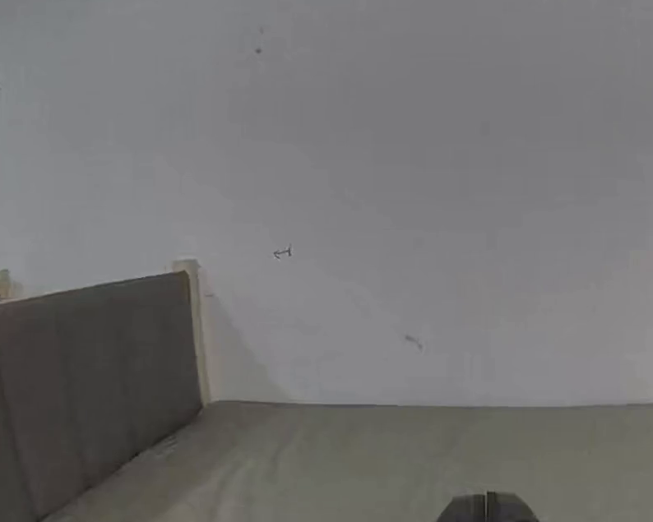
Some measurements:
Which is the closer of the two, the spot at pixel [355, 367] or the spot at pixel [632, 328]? The spot at pixel [632, 328]
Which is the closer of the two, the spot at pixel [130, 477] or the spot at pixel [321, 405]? The spot at pixel [130, 477]
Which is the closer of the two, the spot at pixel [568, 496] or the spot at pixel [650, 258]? The spot at pixel [568, 496]
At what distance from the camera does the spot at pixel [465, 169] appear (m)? Roughly 1.056 m
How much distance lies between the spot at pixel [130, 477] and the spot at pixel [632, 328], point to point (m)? Roughly 1.166 m
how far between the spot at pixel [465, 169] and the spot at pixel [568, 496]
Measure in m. Roughly 0.750 m
